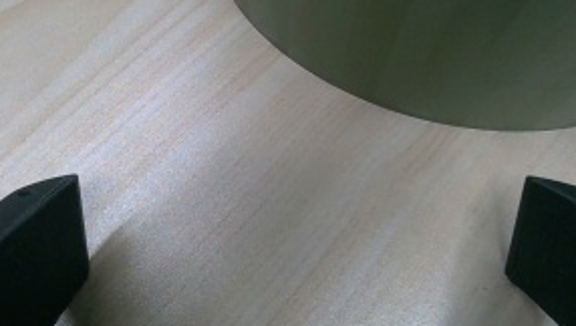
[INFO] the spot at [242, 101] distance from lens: 4.6 inches
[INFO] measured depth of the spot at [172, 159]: 4.3 inches
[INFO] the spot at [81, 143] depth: 4.3 inches
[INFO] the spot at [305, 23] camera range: 4.3 inches
